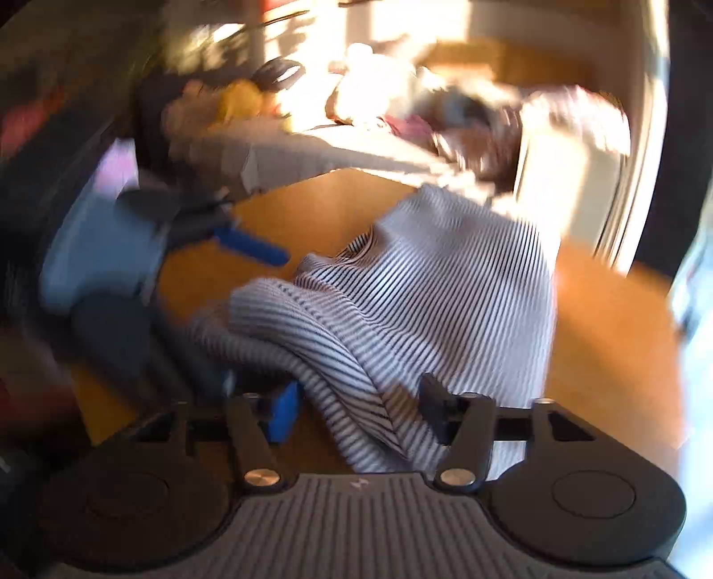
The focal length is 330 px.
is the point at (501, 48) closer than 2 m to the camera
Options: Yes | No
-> Yes
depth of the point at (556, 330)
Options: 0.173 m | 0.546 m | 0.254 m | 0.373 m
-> 0.254 m
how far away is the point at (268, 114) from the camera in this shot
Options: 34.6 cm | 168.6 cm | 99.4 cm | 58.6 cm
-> 168.6 cm
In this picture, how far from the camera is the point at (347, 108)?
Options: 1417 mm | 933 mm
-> 1417 mm
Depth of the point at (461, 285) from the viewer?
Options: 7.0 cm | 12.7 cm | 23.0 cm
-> 23.0 cm
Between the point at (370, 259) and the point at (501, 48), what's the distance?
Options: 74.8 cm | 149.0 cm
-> 149.0 cm
